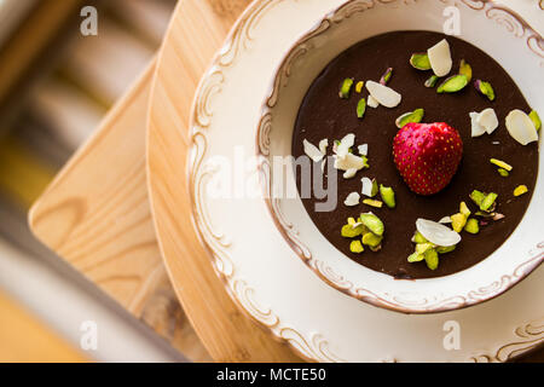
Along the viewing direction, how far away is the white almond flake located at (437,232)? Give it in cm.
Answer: 36.1 cm
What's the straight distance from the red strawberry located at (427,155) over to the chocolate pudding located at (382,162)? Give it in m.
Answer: 0.022 m
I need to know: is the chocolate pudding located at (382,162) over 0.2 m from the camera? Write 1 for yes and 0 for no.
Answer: 1
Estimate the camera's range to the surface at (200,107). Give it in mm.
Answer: 369 mm
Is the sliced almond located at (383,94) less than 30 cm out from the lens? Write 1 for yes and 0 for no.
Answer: 0
